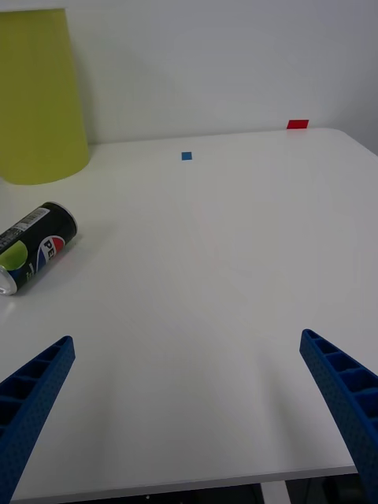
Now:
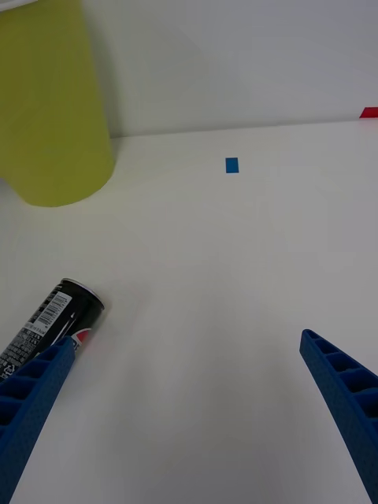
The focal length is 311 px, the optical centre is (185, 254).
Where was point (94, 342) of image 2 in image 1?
[67, 257]
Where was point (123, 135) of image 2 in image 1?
[97, 142]
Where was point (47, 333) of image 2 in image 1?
[28, 229]
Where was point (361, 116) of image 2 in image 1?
[288, 127]
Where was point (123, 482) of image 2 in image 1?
[88, 337]
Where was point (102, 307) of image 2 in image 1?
[76, 230]
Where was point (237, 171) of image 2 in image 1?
[191, 159]
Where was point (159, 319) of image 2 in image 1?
[124, 241]
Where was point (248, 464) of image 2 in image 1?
[197, 317]
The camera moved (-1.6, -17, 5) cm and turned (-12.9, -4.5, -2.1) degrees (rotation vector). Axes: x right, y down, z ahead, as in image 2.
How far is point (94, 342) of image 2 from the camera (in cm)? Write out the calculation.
In image 1: (67, 257)
Lens distortion: small
With the camera's turn undone = (67, 257) rotated by (12.9, 4.5, 2.1) degrees = (93, 183)
Parallax in y = 183 - 342 = -159 px
Pixels from centre = 183 - 254 = -71 px
Depth = (focal length * move down - pixels from centre * move ahead) / parallax = (311 * (-17) - (-71) * 5) / (-159) = (-5287 - (-355)) / (-159) = -4932 / (-159) = 31.0 cm
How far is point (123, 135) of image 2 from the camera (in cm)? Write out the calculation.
In image 1: (97, 142)
Lens distortion: small
With the camera's turn undone = (97, 142) rotated by (12.9, 4.5, 2.1) degrees = (120, 54)
Parallax in y = 54 - 135 = -81 px
Pixels from centre = 54 - 254 = -200 px
Depth = (focal length * move down - pixels from centre * move ahead) / parallax = (311 * (-17) - (-200) * 5) / (-81) = (-5287 - (-1000)) / (-81) = -4287 / (-81) = 52.9 cm
